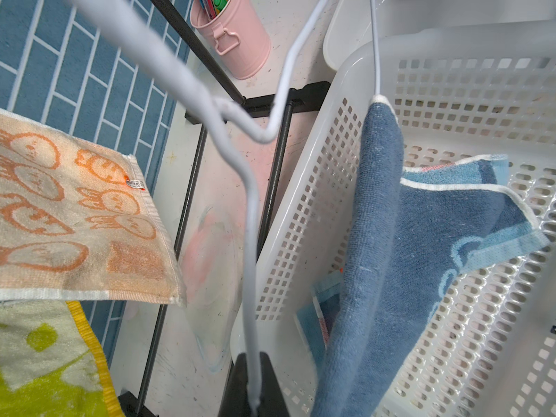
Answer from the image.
The distance between the lens and the surface at [62, 41] is 37.3 centimeters.
In this photo, of the surface at [504, 383] and the surface at [39, 72], the one closer to the camera is the surface at [504, 383].
Measured point to point, the surface at [314, 180] and the surface at [167, 122] are 46.3 centimeters apart.
Measured from the camera, the surface at [305, 314] is 30.1 centimeters away.
